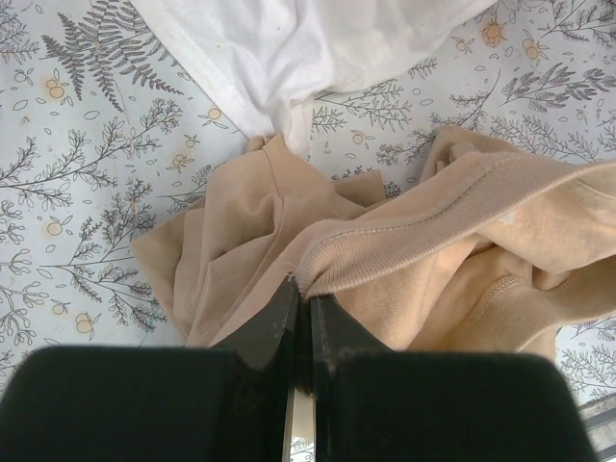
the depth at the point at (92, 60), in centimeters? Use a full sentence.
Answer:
The point at (92, 60) sits 25.8 cm from the camera.
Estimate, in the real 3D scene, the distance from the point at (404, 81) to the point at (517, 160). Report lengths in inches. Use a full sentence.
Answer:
The estimated distance from the point at (517, 160) to the point at (404, 81) is 7.0 in.
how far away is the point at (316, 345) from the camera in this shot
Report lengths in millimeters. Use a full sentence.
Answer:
The point at (316, 345) sits 82 mm from the camera.
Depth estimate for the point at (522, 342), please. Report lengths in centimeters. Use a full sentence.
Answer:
Seen from the camera, the point at (522, 342) lies at a depth of 17.6 cm.
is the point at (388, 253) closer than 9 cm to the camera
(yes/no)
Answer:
No
